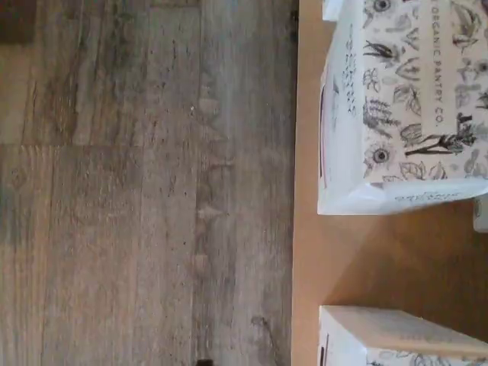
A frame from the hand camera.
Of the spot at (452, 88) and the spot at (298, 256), the spot at (298, 256) is lower.
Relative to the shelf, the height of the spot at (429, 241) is 0.0 inches.
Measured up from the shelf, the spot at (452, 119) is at 7.4 inches.
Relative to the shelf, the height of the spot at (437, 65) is 7.3 inches.
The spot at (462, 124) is 7.4 inches above the shelf.
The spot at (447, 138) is 7.4 inches above the shelf.
